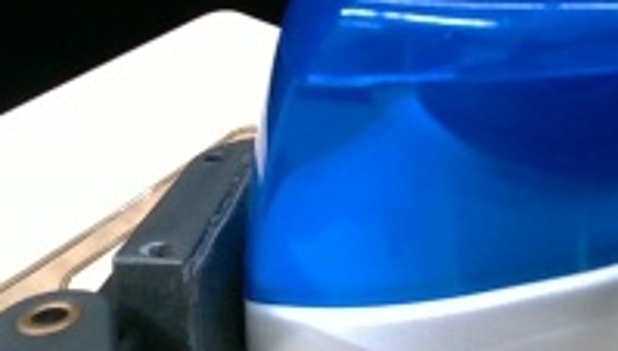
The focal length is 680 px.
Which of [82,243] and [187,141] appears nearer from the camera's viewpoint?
[82,243]

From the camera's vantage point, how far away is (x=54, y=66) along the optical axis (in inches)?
41.67

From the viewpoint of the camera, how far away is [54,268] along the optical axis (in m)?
0.310

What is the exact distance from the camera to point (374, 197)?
0.062m

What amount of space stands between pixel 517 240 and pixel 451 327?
0.035 ft

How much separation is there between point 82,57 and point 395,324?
1098 millimetres

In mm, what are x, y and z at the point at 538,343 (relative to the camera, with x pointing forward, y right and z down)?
(64, 22, 16)

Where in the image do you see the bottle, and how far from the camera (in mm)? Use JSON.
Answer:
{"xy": [526, 278], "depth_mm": 62}

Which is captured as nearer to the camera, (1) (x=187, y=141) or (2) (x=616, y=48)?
(2) (x=616, y=48)

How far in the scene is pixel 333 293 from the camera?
69mm

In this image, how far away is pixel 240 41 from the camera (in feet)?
1.929

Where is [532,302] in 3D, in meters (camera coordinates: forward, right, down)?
(0.062, 0.021, 0.012)

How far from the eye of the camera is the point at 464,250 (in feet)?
0.202

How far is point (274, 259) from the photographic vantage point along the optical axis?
73 millimetres

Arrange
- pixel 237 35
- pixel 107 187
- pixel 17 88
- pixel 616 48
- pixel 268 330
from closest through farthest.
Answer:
1. pixel 616 48
2. pixel 268 330
3. pixel 107 187
4. pixel 237 35
5. pixel 17 88

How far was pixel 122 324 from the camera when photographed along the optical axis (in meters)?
0.073

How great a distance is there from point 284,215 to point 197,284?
0.038 feet

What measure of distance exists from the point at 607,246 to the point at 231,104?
0.468 meters
